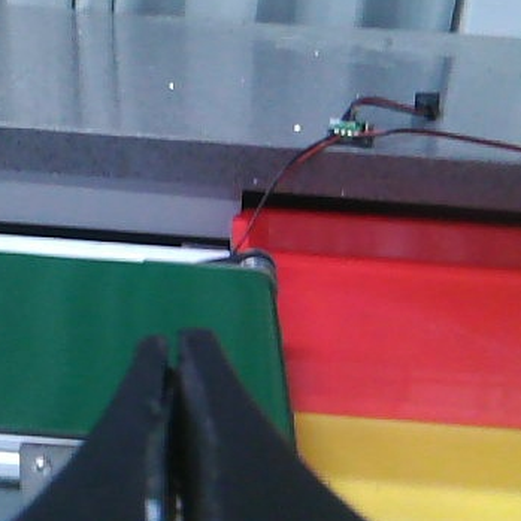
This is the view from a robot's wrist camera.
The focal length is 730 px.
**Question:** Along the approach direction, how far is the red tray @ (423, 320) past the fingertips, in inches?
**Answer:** 14.0in

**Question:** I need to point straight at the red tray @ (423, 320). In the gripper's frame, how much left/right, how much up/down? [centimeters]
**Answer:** right: 17.3cm and down: 19.5cm

